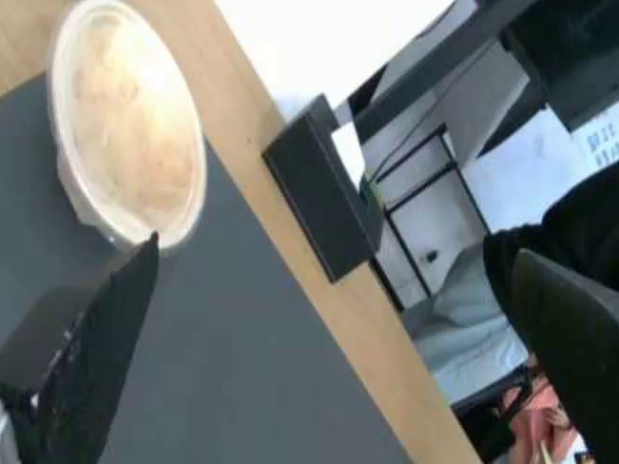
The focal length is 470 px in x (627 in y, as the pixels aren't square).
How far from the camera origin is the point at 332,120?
769mm

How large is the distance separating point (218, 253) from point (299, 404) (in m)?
0.167

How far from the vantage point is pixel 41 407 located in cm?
7.4

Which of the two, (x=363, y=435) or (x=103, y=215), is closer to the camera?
(x=103, y=215)

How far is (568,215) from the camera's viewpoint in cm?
146.3

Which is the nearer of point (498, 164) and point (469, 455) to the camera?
point (469, 455)

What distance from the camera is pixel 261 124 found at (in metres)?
0.757

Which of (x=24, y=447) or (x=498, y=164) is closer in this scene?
(x=24, y=447)

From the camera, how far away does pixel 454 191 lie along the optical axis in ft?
9.643

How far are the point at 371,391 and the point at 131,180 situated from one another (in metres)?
0.462

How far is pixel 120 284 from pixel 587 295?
0.336ft

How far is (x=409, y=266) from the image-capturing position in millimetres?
3166

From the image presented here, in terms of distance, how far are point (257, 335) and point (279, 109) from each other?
398 millimetres

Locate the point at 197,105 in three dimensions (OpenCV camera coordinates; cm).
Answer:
(-14.8, -12.5, 61.4)

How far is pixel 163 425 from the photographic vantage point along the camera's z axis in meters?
0.379

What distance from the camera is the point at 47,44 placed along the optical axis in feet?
1.423

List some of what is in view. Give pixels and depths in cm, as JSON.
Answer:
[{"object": "bowl", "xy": [128, 124], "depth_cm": 44.1}]

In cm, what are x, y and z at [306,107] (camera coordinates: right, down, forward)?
(-0.5, -14.7, 74.8)
